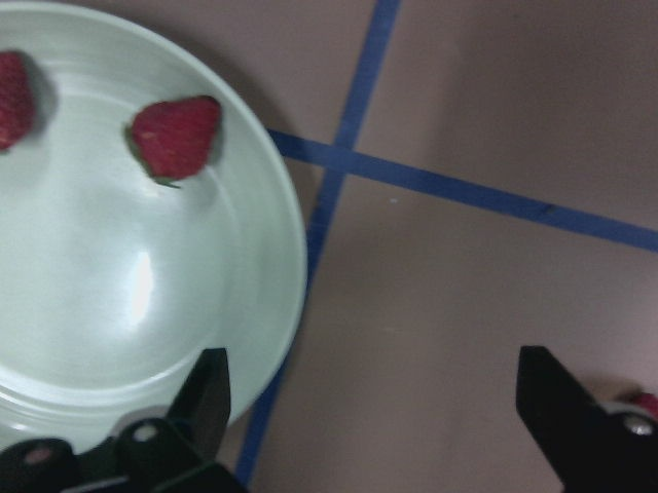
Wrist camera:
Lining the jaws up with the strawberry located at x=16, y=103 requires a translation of 12.7 centimetres left and 8.5 centimetres up.
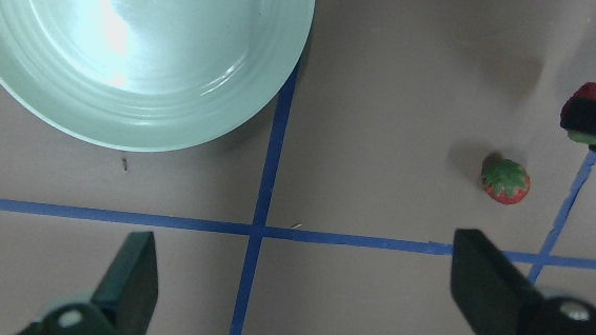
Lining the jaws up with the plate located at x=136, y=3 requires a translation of 9.1 centimetres left and 8.0 centimetres up.
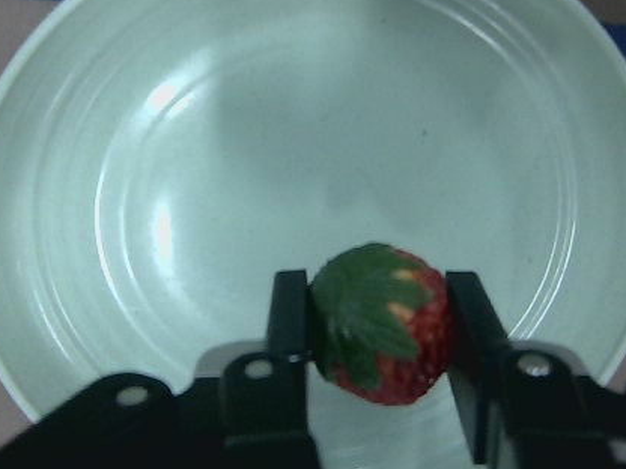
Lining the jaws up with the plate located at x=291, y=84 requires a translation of 2.3 centimetres left and 4.6 centimetres up.
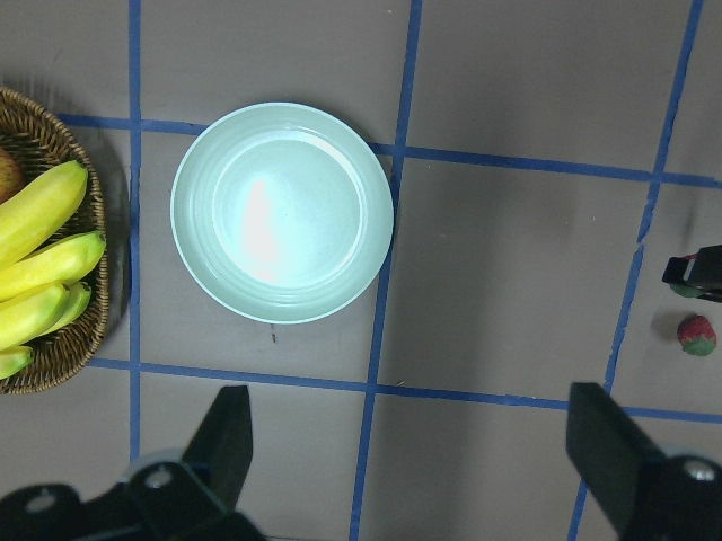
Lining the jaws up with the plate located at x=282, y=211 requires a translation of 9.8 centimetres left and 2.3 centimetres up.
